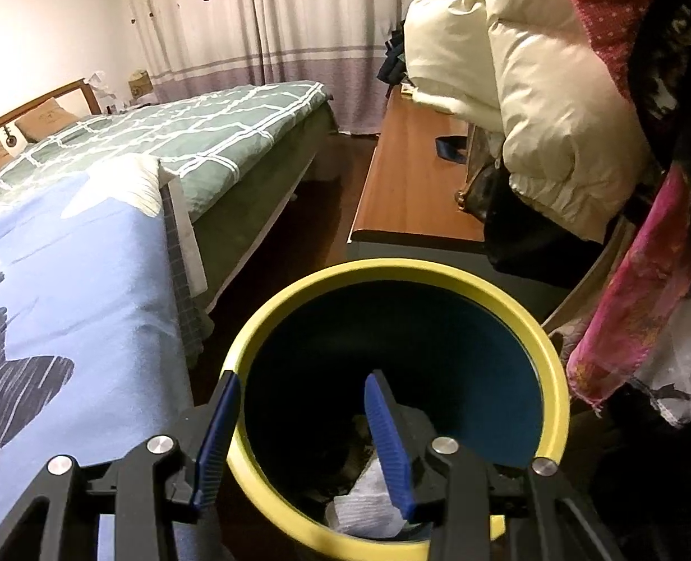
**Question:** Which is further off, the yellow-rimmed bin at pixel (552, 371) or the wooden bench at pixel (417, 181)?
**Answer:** wooden bench

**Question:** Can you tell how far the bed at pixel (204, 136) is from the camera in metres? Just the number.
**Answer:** 1.069

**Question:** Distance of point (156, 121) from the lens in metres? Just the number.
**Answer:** 1.541

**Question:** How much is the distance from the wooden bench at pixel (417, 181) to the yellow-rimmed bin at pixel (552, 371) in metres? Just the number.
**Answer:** 0.572

